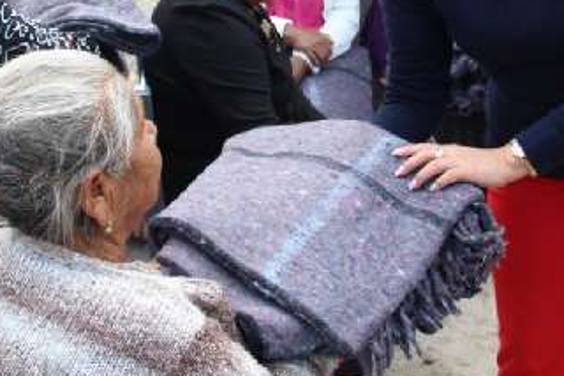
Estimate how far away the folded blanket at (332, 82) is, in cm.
442.6
